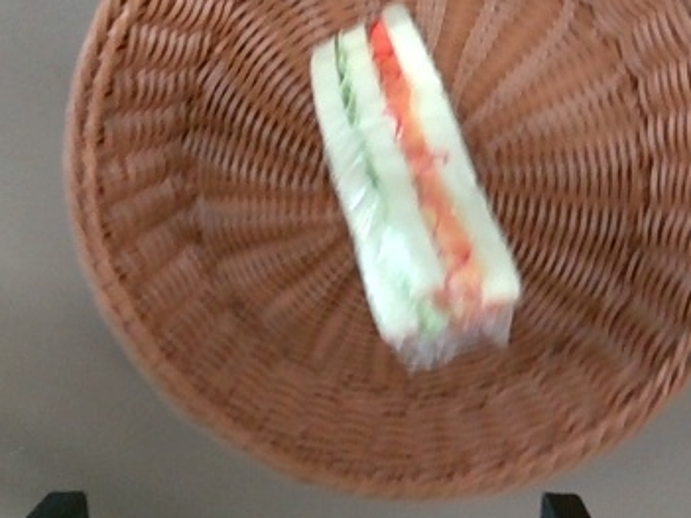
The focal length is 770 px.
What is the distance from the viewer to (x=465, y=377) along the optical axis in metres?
0.382

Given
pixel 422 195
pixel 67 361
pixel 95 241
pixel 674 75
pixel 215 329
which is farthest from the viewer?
pixel 67 361

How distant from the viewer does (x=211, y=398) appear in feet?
1.204

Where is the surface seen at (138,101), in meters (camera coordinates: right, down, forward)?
(-0.091, -0.070, 0.342)

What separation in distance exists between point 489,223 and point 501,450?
0.470ft

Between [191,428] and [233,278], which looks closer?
[233,278]

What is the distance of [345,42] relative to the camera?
0.331 meters

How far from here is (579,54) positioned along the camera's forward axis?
330 millimetres

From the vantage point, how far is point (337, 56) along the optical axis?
32.9cm

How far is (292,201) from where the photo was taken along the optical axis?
0.366 meters

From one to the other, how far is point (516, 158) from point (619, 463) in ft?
0.584

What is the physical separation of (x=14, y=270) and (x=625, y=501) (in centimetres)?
35.5

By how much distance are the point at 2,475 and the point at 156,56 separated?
11.20 inches

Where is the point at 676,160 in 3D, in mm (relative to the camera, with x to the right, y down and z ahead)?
(143, -43, 324)

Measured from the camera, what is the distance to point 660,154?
1.095ft

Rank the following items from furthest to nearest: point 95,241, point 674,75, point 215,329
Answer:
point 215,329, point 95,241, point 674,75

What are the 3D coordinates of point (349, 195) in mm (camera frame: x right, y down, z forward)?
(2, -23, 282)

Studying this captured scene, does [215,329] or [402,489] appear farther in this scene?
[215,329]

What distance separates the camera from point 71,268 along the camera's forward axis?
41.7 centimetres

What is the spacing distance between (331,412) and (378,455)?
0.107ft

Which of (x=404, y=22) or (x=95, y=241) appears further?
(x=95, y=241)

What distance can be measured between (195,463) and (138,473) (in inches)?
1.44

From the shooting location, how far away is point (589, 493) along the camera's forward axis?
40.9 centimetres
